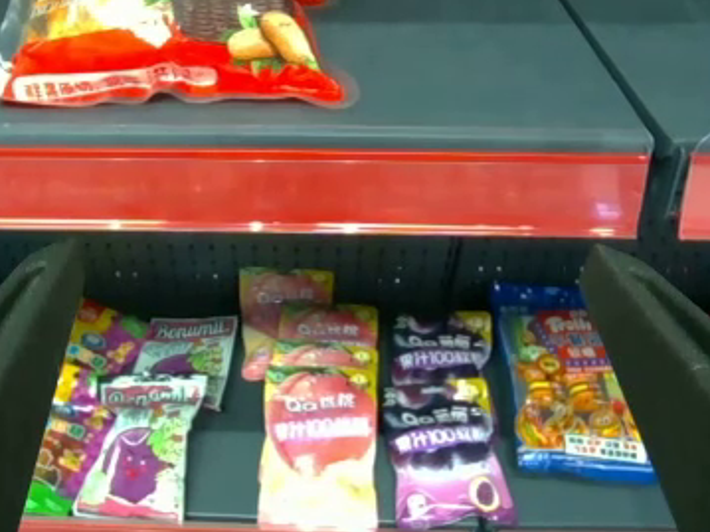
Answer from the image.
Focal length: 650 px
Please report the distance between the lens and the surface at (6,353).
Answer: 3.6 inches
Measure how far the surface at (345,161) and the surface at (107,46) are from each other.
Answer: 5.2 inches
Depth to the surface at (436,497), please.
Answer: 23.7 inches
